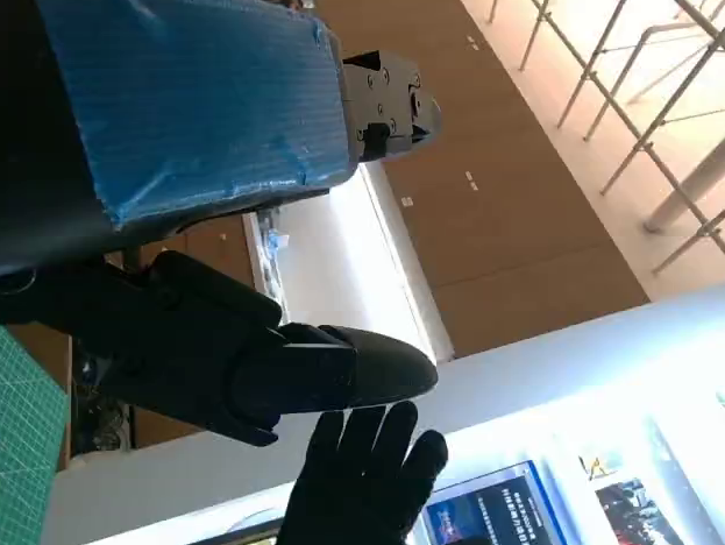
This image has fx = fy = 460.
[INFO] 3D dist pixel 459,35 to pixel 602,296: 1.65 m
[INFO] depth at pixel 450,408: 0.97 m
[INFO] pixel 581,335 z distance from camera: 1.05 m
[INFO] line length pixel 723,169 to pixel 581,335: 1.48 m
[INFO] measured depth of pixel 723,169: 1.93 m
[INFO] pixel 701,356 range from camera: 1.01 m
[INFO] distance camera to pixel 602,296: 1.78 m
